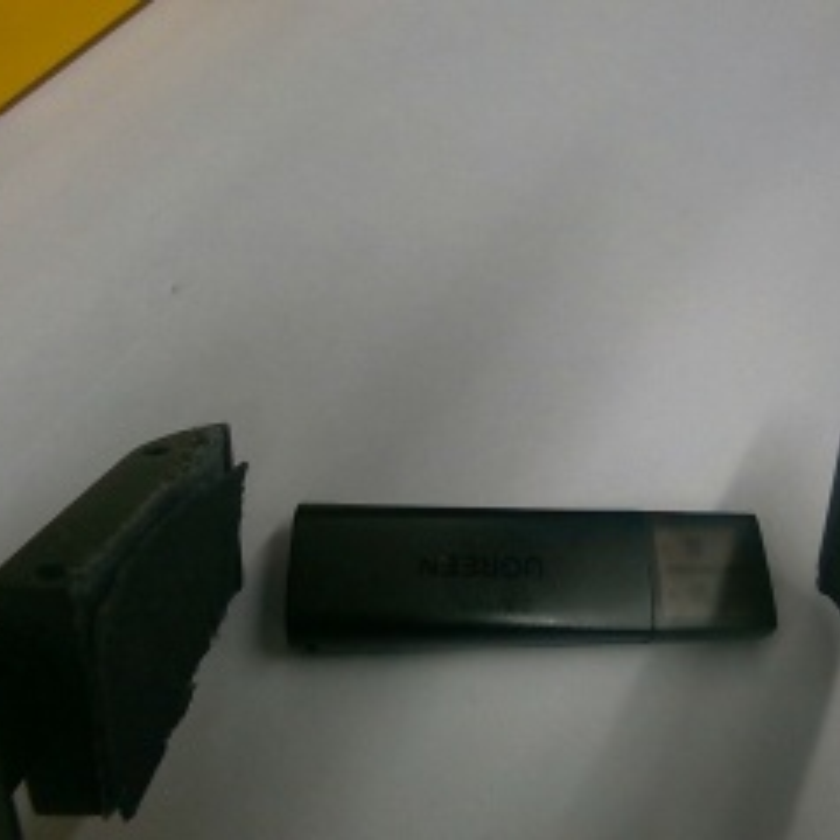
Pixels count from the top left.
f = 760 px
Tell me the width of the black USB stick in the real world. (in mm) Roughly is fine. 17
What's your best estimate of how long the black USB stick is, in mm? Roughly is fine. 62
